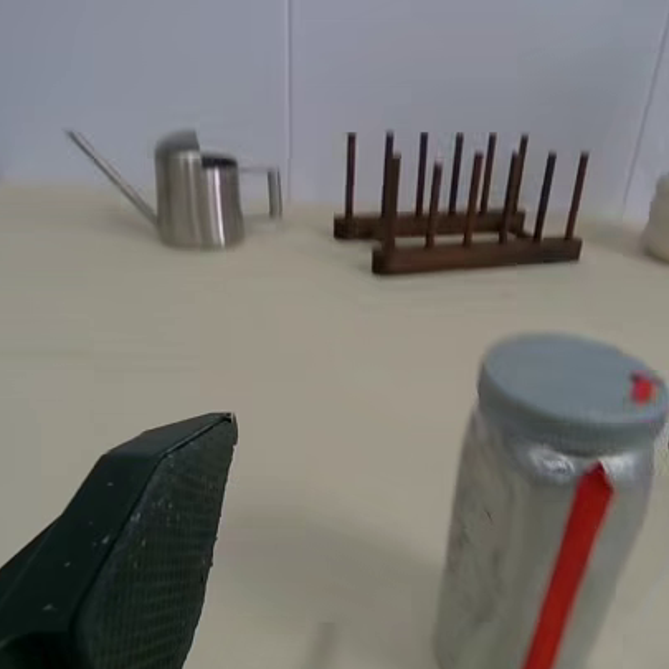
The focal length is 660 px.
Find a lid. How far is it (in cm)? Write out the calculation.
Location: (572, 384)
Edge pixels: (481, 370), (666, 417)
Size in the image = √((666 - 481)² + (417 - 370)²) = 191 px
Physical size ≈ 4.3 cm
Depth = focal length × physical size / size in the image = 660 × 4.3 / 191 = 14.9 cm
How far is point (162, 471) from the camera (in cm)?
7.5
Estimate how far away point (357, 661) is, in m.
0.194
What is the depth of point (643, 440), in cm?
14.6
